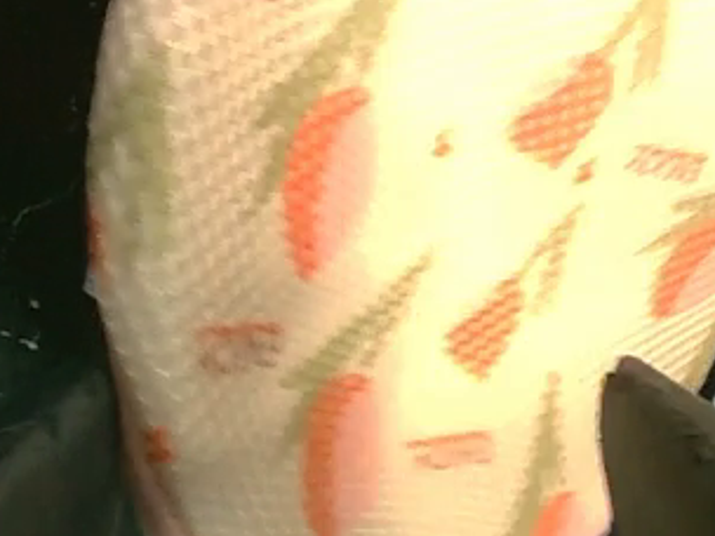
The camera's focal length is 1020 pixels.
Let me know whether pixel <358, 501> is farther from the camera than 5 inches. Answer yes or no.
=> Yes
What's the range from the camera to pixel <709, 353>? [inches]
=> 9 inches
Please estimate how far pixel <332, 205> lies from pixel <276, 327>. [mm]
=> 19 millimetres
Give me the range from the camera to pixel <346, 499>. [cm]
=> 16 centimetres
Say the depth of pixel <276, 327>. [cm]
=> 14 centimetres
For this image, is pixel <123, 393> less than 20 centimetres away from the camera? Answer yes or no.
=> Yes
